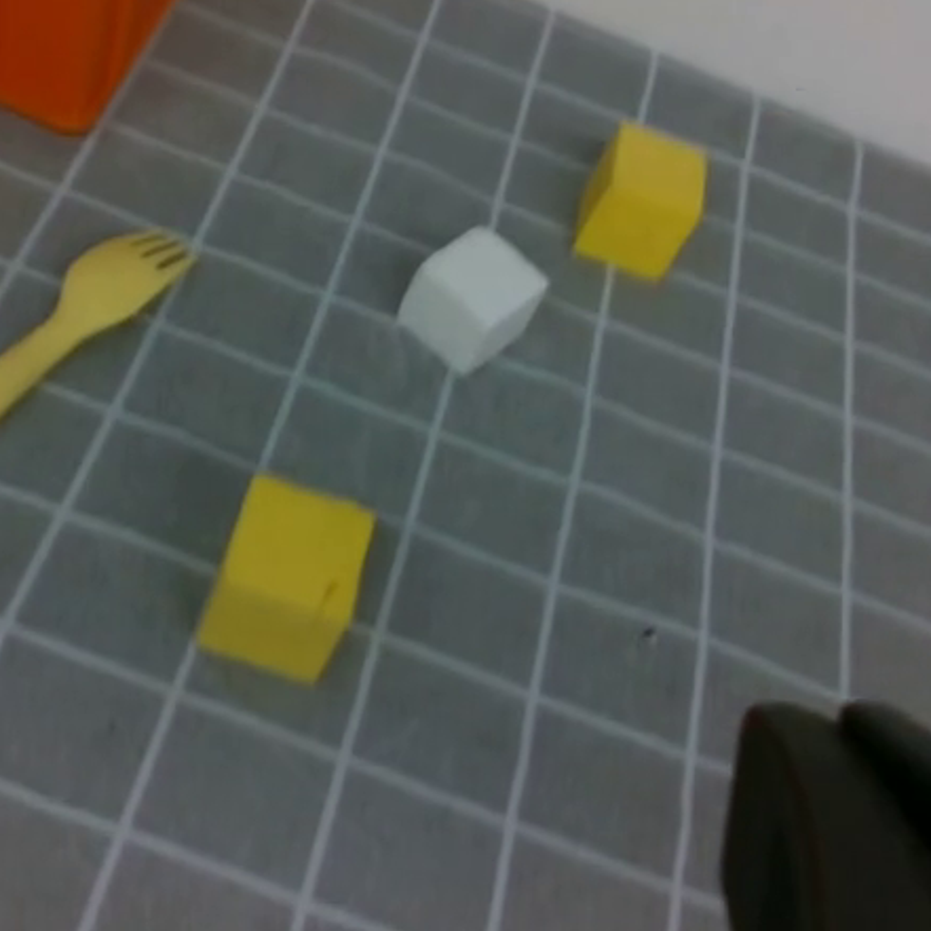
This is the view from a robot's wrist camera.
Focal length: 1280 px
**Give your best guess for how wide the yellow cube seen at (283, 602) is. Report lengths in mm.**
About 34 millimeters.

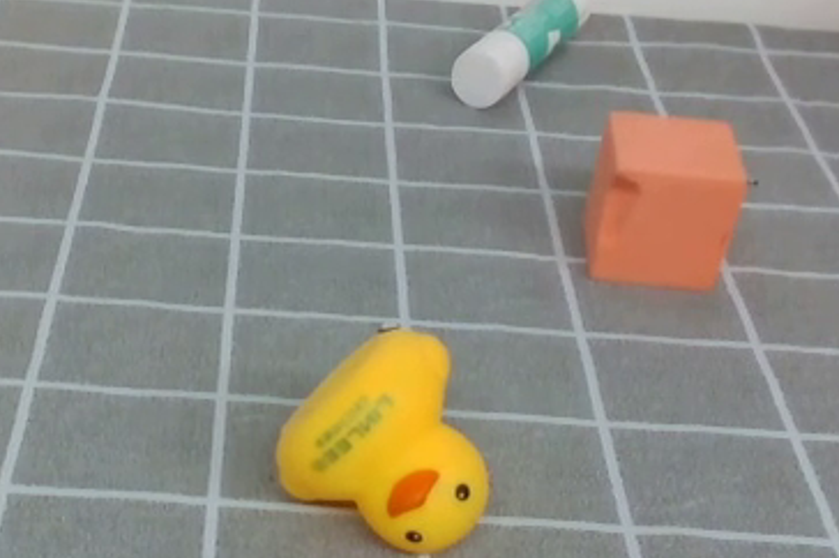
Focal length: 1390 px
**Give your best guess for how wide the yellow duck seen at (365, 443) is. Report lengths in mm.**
About 43 millimeters.

